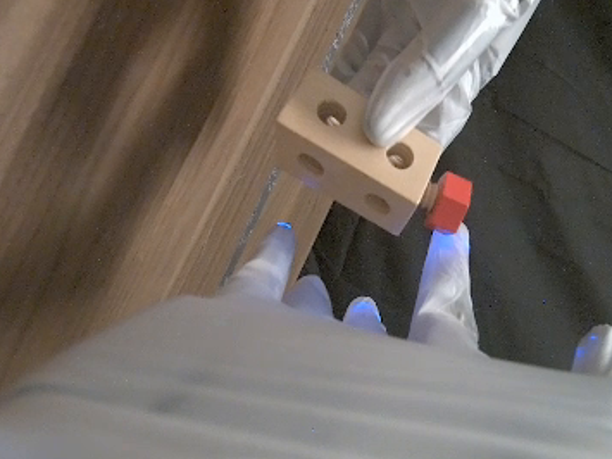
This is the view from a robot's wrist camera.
* **range to pixel column 14, row 92:** 19.0 centimeters
* **line length pixel column 319, row 270 to pixel column 526, row 111:** 45.1 centimeters
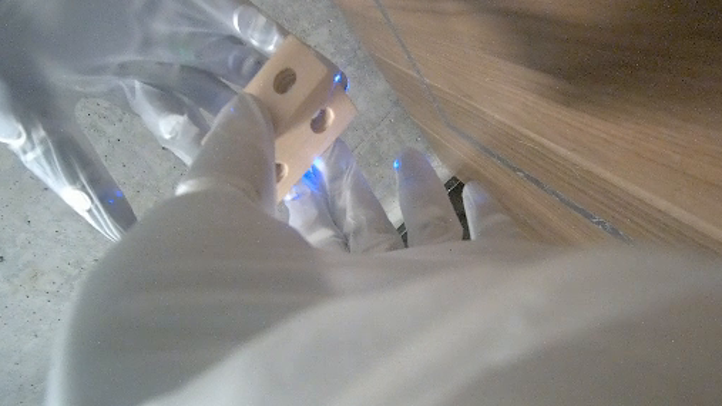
* **range to pixel column 155, row 174:** 63.3 centimeters
* **line length pixel column 422, row 6 to pixel column 687, row 147:** 22.4 centimeters
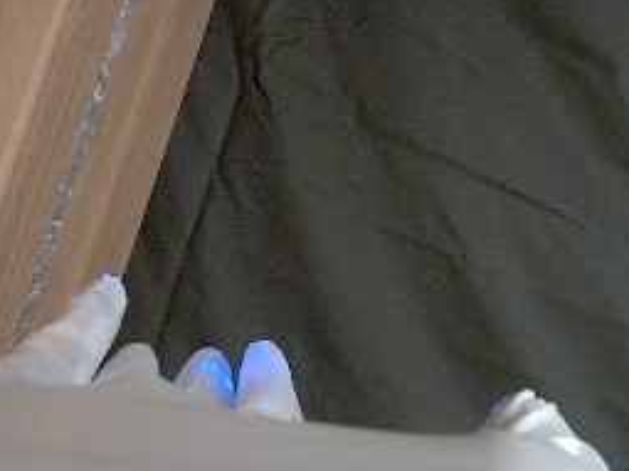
* **range to pixel column 114, row 267:** 45.9 centimeters
* **line length pixel column 247, row 267 to pixel column 80, row 228:** 25.0 centimeters
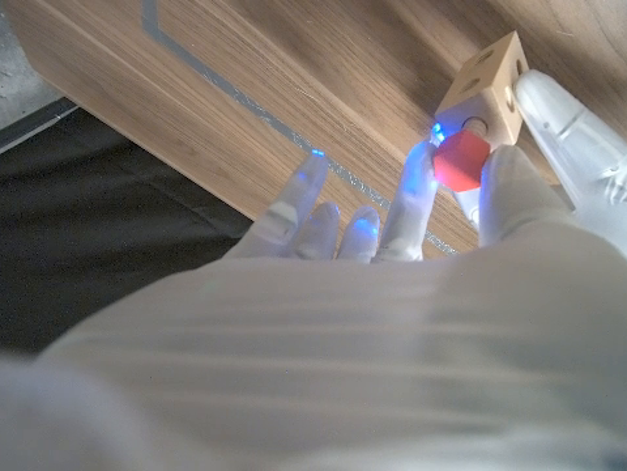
* **range to pixel column 187, row 254:** 56.6 centimeters
* **line length pixel column 115, row 151 to pixel column 436, row 232:** 57.8 centimeters
